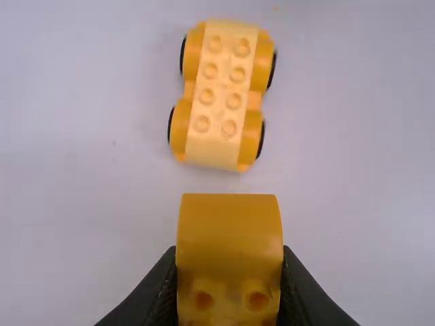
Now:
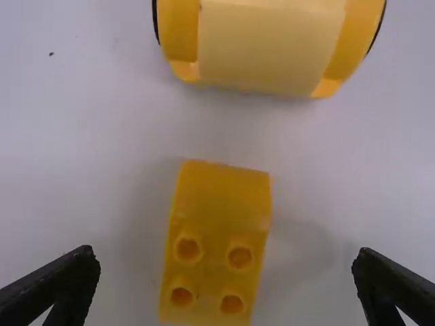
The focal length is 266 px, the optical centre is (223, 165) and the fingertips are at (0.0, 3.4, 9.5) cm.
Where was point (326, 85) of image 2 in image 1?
[242, 166]
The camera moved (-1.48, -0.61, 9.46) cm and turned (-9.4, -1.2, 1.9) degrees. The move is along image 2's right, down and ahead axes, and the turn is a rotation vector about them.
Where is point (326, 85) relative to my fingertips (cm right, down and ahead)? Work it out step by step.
Same point in image 1: (242, 166)
Lens distortion: small
Without the rotation = (242, 166) rotated by (9.4, 1.2, -1.9) degrees = (247, 121)
Shift in x = 247 - 326 = -79 px
Pixels from centre = 247 - 223 = 24 px
Depth = (focal length * move right - pixels from centre * move ahead) / shift = (266 * (-1.48) - 24 * 9.46) / (-79) = (-393.68 - 227.04) / (-79) = -620.72 / (-79) = 7.9 cm
Right of the camera = (x - centre x) * depth / focal length = (326 - 223) * 7.9 / 266 = 3.1 cm
Down from the camera = (y - centre y) * depth / focal length = (85 - 165) * 7.9 / 266 = -2.4 cm
From the fingertips = (right, down, depth) - fingertips = (3.1, -2.4, 7.9) - (0.0, 3.4, 9.5) = (3.1, -5.8, -1.6) cm
Between the fingers? no
